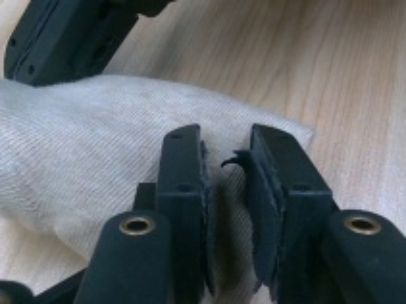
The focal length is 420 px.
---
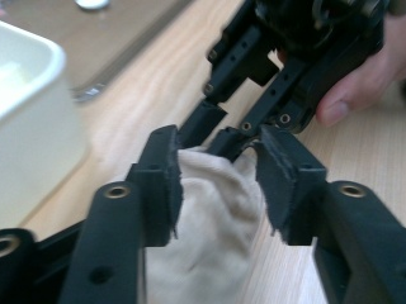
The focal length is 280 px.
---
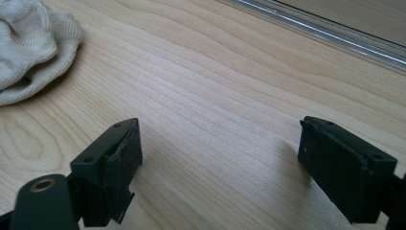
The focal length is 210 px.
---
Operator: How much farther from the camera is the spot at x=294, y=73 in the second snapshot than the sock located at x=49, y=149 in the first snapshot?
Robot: 5.5 cm
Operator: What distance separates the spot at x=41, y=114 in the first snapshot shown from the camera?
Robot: 9.3 cm
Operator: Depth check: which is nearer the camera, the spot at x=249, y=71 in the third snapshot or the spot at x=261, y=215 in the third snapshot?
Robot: the spot at x=261, y=215 in the third snapshot
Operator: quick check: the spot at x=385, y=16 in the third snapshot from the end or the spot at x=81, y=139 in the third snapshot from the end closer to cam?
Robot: the spot at x=81, y=139 in the third snapshot from the end
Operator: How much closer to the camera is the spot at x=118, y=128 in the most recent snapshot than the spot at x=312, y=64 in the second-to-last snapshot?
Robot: 6.4 cm
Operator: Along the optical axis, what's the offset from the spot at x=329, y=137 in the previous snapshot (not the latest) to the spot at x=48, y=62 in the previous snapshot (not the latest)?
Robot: -6.3 cm
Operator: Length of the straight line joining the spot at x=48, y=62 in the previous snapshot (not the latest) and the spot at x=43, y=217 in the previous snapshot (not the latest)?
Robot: 9.5 cm
